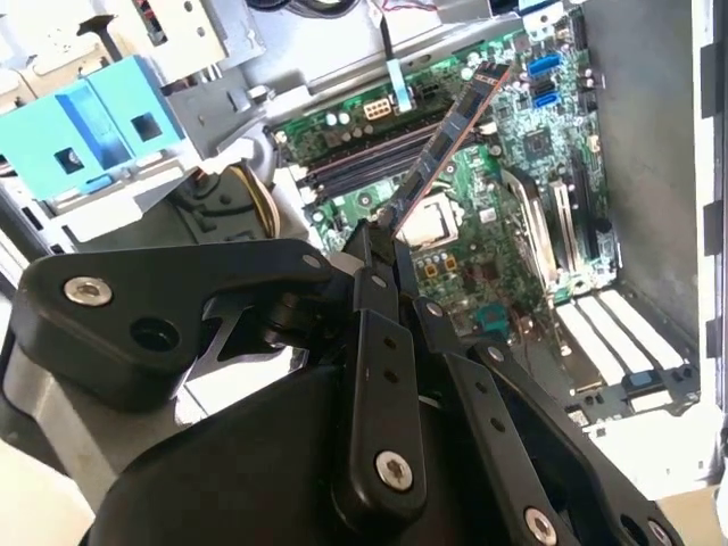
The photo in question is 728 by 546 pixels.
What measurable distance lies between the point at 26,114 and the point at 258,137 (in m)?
0.185

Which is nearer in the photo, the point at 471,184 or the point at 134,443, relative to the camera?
the point at 134,443

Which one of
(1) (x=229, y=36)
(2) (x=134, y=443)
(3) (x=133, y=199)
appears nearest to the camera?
(2) (x=134, y=443)

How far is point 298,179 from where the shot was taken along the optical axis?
0.355 m

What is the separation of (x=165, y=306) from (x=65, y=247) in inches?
8.11

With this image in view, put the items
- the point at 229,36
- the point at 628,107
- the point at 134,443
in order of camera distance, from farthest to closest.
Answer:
the point at 628,107
the point at 229,36
the point at 134,443

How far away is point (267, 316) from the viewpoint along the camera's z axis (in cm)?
10.5

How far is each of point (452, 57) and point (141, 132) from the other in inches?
9.11

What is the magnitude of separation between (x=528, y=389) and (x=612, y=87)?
0.981 ft

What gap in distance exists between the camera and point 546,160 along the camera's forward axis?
36.9 centimetres

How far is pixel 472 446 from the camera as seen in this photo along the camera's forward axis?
76mm

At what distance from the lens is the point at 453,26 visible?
33.6 cm

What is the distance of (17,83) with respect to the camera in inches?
8.04

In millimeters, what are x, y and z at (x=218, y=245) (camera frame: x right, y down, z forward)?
(-31, -6, 96)

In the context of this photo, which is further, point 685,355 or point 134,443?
point 685,355

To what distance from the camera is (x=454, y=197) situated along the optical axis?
38.4cm

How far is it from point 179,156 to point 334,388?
18.1cm

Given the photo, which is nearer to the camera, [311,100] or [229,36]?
[229,36]

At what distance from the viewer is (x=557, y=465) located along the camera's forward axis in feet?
0.293

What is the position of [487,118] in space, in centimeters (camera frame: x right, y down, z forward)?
(9.6, -11.8, 34.6)

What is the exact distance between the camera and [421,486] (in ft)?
0.205

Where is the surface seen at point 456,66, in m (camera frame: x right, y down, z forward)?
(0.070, -0.154, 0.336)

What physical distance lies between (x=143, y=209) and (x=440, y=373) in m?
0.205
